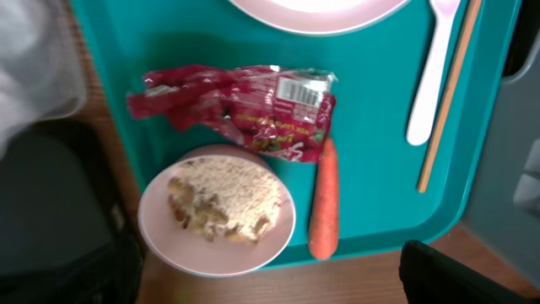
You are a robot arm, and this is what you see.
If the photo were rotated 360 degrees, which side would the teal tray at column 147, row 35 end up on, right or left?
left
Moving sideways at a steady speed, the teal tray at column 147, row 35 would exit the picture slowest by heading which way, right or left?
right
